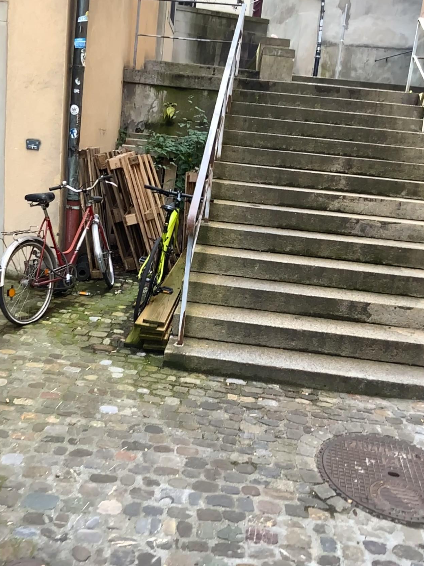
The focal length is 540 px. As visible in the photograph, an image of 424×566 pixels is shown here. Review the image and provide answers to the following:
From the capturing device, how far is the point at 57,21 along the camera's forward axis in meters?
4.43

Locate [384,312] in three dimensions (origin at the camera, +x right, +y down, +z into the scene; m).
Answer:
(1.29, 0.22, 4.07)

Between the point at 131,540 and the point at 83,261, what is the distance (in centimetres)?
301

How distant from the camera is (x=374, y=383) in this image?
3.55m

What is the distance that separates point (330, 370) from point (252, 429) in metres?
0.85

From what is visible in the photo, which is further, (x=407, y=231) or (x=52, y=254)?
(x=407, y=231)

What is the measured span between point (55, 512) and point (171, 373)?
1418 mm

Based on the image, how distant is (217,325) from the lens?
387cm

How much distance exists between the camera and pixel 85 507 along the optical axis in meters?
2.18

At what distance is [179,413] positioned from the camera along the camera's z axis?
3011 mm

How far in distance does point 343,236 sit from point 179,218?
146cm

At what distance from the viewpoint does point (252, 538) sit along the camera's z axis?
2.12 meters

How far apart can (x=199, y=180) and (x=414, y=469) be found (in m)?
2.86

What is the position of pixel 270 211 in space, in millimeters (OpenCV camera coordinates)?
(529, -651, 4884)

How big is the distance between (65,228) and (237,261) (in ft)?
5.16

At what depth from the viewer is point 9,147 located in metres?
4.66

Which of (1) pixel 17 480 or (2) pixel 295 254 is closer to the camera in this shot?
(1) pixel 17 480

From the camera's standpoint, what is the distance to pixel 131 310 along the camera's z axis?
3841mm

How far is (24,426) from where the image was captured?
2684 mm

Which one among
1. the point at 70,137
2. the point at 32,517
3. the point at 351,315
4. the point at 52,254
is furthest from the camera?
the point at 70,137

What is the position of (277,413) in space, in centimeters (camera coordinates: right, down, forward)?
(38, 76, 313)

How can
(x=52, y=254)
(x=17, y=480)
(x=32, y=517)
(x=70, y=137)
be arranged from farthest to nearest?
(x=70, y=137), (x=52, y=254), (x=17, y=480), (x=32, y=517)

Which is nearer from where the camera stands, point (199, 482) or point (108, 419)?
point (199, 482)
